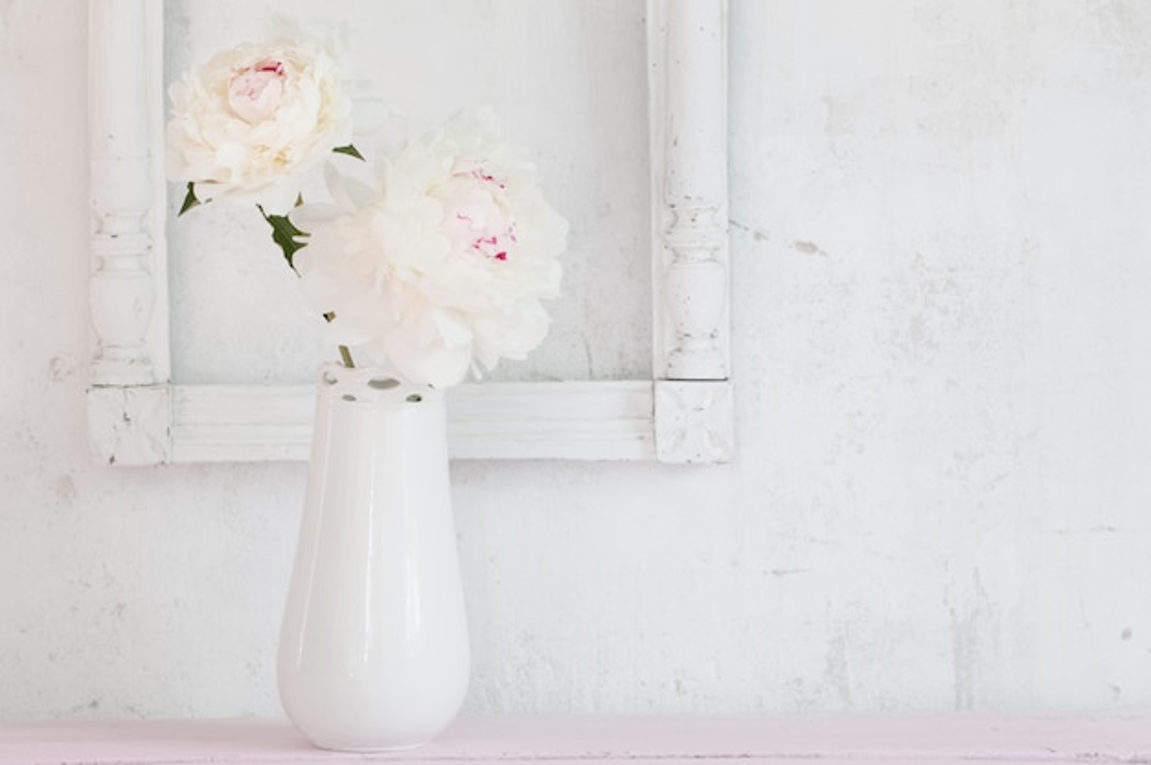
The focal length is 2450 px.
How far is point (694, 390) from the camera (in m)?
1.624
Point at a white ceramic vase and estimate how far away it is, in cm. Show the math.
Position in the image: (376, 574)
Opposite edges: (368, 751), (379, 376)
Apparent size = √((379 - 368)² + (751 - 376)²) = 375 px
Physical size ≈ 22.5 cm
Distance = focal length · physical size / apparent size = 2450 · 22.5 / 375 = 147.0 cm
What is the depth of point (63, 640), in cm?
166.7
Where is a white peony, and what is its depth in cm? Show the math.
Position in the image: (434, 256)
Opposite edges: (331, 322), (537, 190)
Apparent size = √((537 - 331)² + (322 - 190)²) = 245 px
Physical size ≈ 14.2 cm
Distance = focal length · physical size / apparent size = 2450 · 14.2 / 245 = 142.0 cm
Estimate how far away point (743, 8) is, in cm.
166.0
